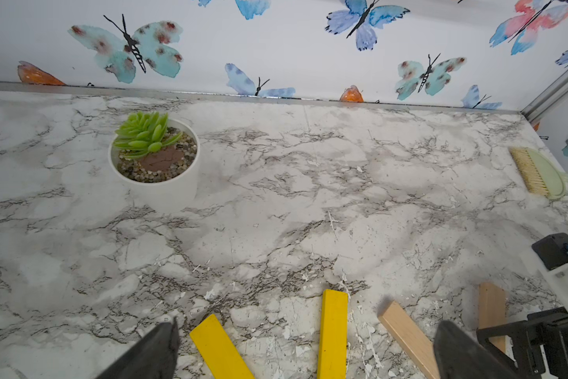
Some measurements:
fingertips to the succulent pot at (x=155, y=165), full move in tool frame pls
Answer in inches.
Shift 6.2in left, 1.0in down and 7.9in forward.

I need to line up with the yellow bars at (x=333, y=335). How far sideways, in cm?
Something like 3.8cm right.

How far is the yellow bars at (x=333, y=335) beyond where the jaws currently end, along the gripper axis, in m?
Close to 0.135m.

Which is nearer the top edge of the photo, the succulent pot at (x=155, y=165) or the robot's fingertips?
The succulent pot at (x=155, y=165) is closer to the top edge than the robot's fingertips.

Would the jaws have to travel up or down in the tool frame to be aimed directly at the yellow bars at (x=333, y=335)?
Move down.

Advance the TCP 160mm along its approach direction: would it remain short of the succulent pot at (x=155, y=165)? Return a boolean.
true

